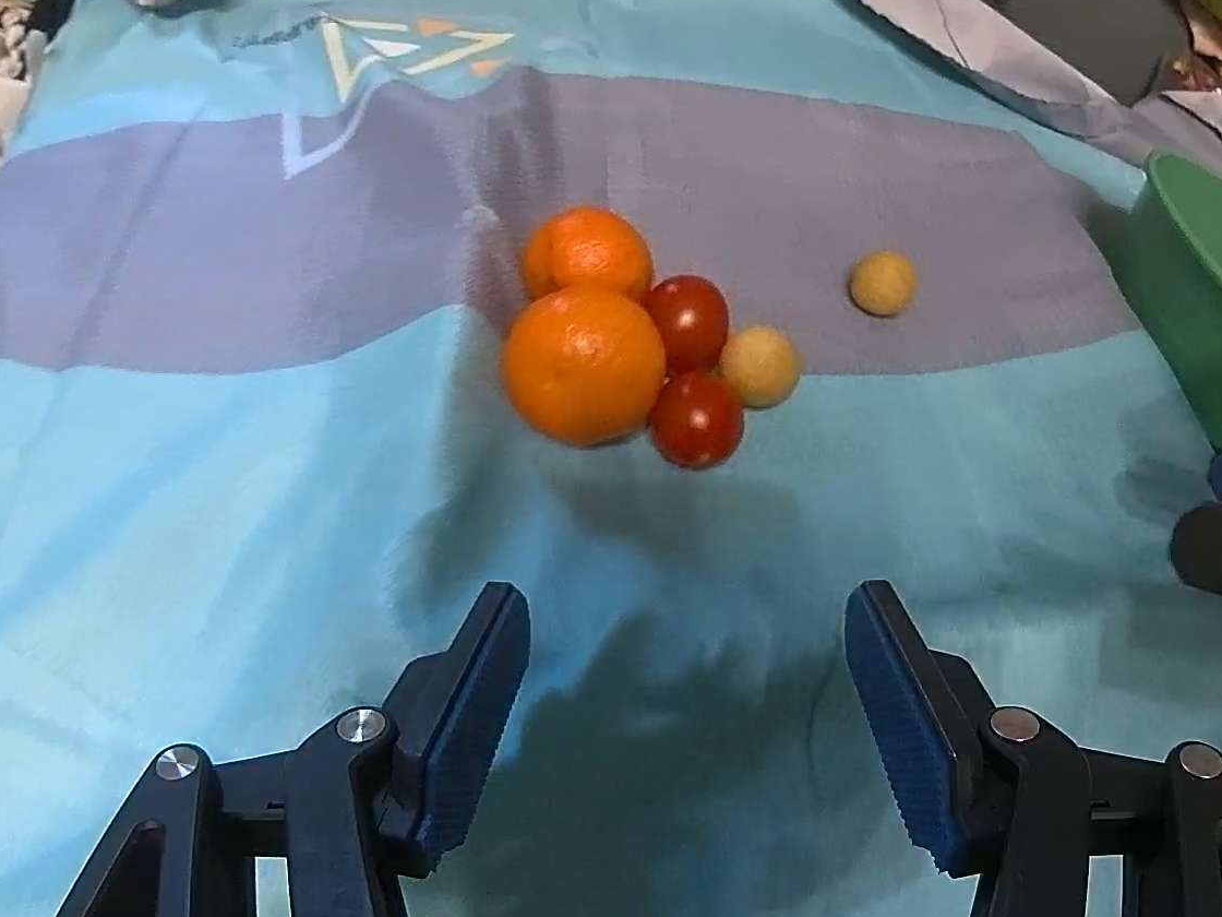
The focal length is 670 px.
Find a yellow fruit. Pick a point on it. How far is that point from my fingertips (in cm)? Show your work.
Where the fingertips would meet: at (692, 595), depth ≈ 13.1 cm
Yellow fruit: at (759, 364), depth ≈ 21.0 cm
Forward = object depth − fingertip depth = 21.0 − 13.1 = 7.9 cm
Right of the fingertips ≈ 2.1 cm
Down from the fingertips ≈ -5.2 cm
Distance = √(forward² + right² + down²) = √(7.9² + 2.1² + (-5.2)²) = 9.7 cm
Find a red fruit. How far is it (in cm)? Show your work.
Location: (698, 417)
Opposite edges: (676, 463), (720, 379)
Apparent size = √((720 − 676)² + (463 − 379)²) = 95 px
Real size ≈ 2.8 cm
Depth = focal length × real size ÷ apparent size = 670 × 2.8 ÷ 95 = 19.7 cm
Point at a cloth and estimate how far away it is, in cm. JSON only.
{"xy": [190, 373], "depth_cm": 17.8}
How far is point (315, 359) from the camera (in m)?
0.191
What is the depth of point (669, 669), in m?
0.140
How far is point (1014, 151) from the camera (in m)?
0.335
